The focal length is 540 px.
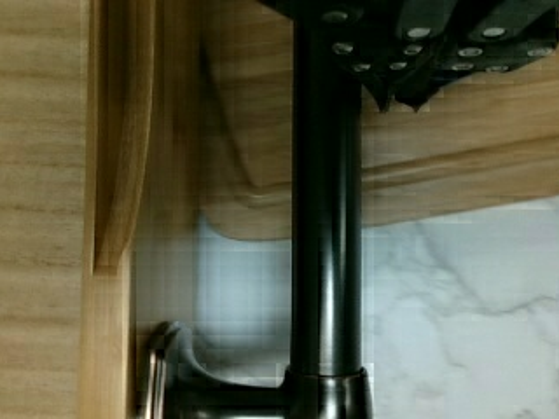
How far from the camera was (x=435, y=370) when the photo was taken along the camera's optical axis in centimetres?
23.9

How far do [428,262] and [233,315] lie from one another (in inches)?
3.58

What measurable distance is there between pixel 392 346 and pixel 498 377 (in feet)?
0.159

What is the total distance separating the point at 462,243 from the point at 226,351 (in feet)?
0.381

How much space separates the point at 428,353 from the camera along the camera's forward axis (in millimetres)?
240

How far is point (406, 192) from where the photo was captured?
0.238 metres

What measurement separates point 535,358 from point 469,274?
47 millimetres

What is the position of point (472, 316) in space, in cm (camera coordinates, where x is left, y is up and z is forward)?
(-8.6, -4.8, 24.0)

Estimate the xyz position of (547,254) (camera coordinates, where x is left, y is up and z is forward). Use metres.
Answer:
(-0.120, -0.020, 0.240)

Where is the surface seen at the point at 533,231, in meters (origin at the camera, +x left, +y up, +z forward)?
(-0.114, -0.010, 0.240)

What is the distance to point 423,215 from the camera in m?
0.240

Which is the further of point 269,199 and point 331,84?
point 269,199

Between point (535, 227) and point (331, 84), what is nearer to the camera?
point (331, 84)

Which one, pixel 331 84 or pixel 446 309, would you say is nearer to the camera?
pixel 331 84

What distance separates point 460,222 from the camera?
0.792 feet

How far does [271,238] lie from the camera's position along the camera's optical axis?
240 mm

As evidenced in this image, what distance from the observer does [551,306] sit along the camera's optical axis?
239 millimetres

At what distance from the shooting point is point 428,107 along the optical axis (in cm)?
23.5

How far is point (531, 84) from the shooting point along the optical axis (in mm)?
233

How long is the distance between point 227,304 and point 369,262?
6.6 centimetres
